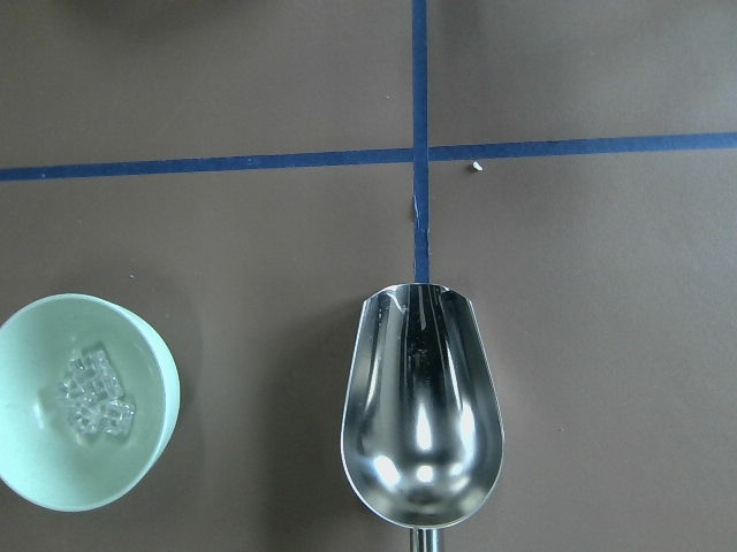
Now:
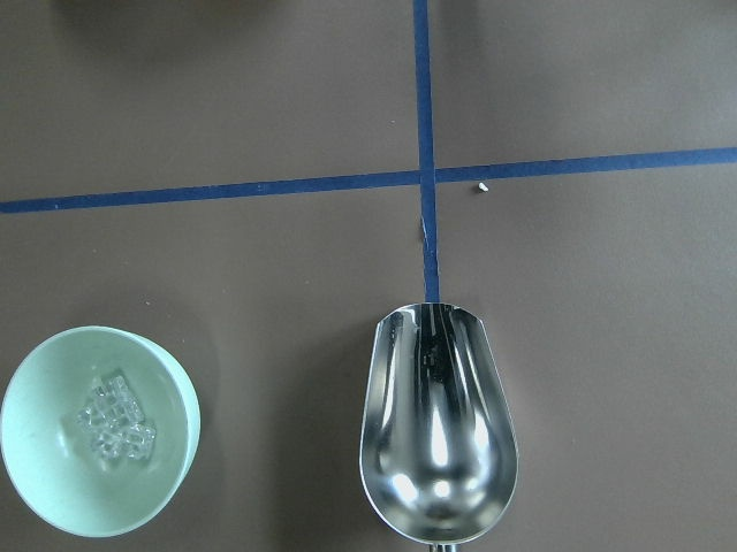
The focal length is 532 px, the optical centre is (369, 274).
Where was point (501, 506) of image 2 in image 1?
[485, 492]
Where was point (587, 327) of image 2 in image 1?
[580, 312]
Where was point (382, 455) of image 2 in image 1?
[365, 437]
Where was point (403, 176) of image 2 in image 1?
[396, 153]
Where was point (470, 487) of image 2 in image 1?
[454, 472]
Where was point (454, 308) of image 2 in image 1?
[443, 290]
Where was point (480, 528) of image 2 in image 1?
[463, 513]
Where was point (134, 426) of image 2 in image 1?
[113, 401]
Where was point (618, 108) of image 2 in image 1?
[618, 90]
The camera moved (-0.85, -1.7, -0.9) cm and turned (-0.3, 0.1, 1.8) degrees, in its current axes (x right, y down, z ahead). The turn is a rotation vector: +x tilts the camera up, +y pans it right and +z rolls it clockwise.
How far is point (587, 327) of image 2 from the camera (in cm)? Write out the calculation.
In image 1: (580, 312)
Lens distortion: small
Without the rotation = (580, 312) rotated by (0.3, -0.1, -1.8) degrees = (580, 303)
Shift in y = 303 - 327 = -24 px
Pixels from centre = 303 - 274 = 29 px
Depth = (focal length * move down - pixels from centre * move ahead) / shift = (532 * (-1.7) - 29 * (-0.9)) / (-24) = (-904.4 - (-26.1)) / (-24) = -878.3 / (-24) = 36.6 cm
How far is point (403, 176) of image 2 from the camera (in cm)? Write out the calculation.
In image 1: (396, 153)
Lens distortion: small
Without the rotation = (396, 153) rotated by (0.3, -0.1, -1.8) degrees = (391, 149)
Shift in y = 149 - 176 = -27 px
Pixels from centre = 149 - 274 = -125 px
Depth = (focal length * move down - pixels from centre * move ahead) / shift = (532 * (-1.7) - (-125) * (-0.9)) / (-27) = (-904.4 - 112.5) / (-27) = -1016.9 / (-27) = 37.7 cm
